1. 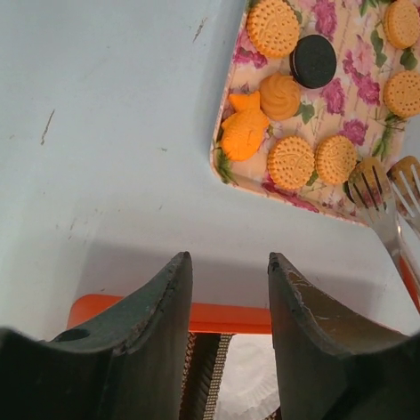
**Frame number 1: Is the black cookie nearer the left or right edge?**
right

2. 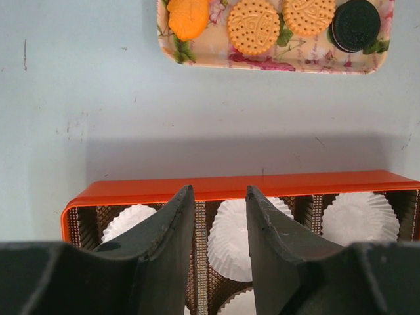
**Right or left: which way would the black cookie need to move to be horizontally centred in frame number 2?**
left

